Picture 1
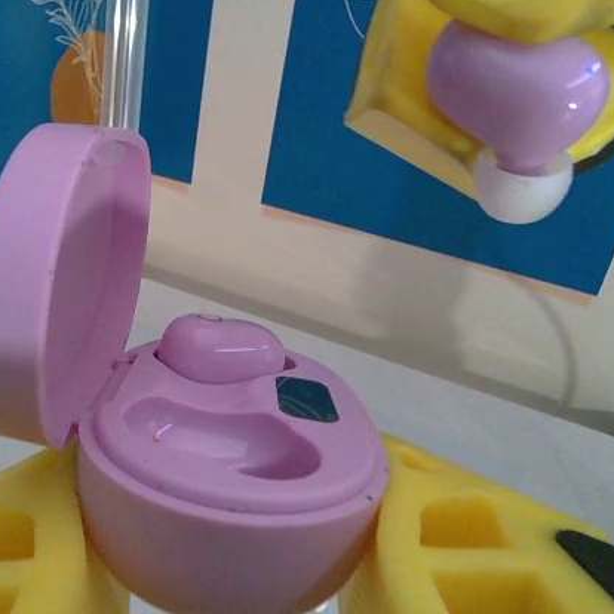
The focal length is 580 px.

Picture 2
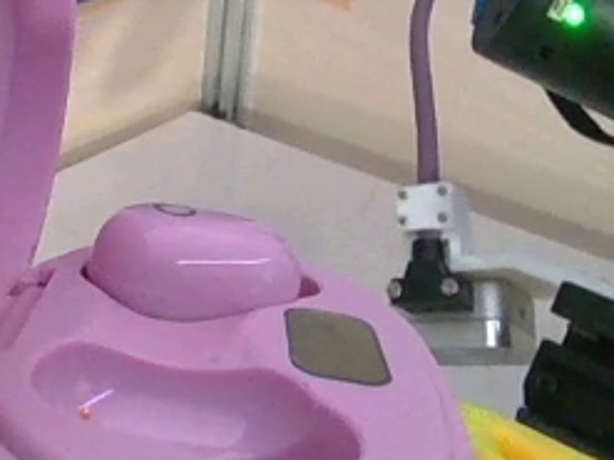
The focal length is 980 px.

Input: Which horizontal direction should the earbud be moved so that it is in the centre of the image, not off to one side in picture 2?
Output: Right.
